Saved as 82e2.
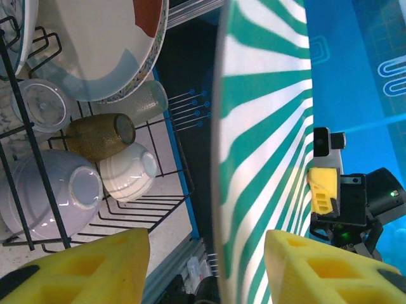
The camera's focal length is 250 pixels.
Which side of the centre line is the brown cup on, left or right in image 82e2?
left
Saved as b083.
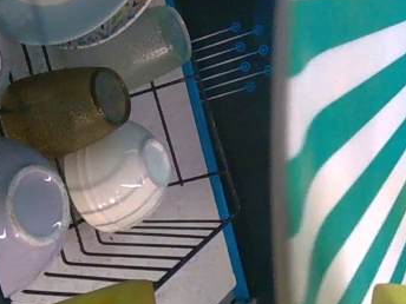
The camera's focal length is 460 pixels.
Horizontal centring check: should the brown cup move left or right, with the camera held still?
right
